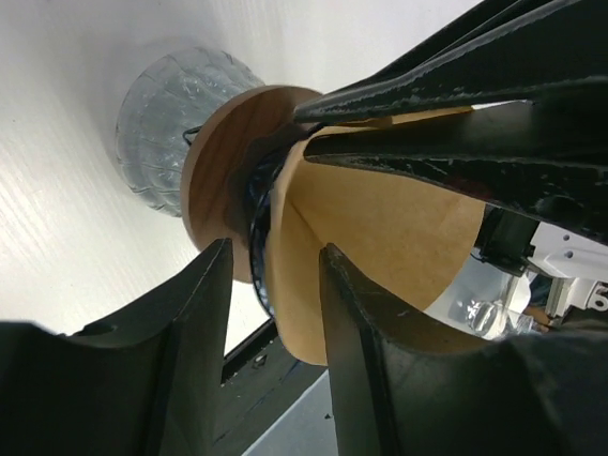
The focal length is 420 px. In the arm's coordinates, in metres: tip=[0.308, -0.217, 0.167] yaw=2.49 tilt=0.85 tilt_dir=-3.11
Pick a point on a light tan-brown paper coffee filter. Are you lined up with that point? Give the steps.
Light tan-brown paper coffee filter: pixel (407, 230)
Spot straight below the gripper: (204, 215)
Error right in the picture ~ 0.074 m
Error up in the picture ~ -0.011 m
Picture right, in the arm's axes = (cos(yaw), sin(yaw)) = (cos(2.49), sin(2.49)) = (-0.795, 0.606)
Picture up, in the arm's axes = (-sin(yaw), cos(yaw)) = (-0.606, -0.795)
Move = error right * picture right + error up * picture up = 0.074 * (-0.795, 0.606) + (-0.011) * (-0.606, -0.795) = (-0.052, 0.054) m
New position = tip + move = (0.308, -0.217) + (-0.052, 0.054) = (0.256, -0.163) m
Length of the move = sqrt((-0.052)**2 + 0.054**2) = 0.075 m
Lined up (within 0.02 m)? 0.075 >= 0.02, so no
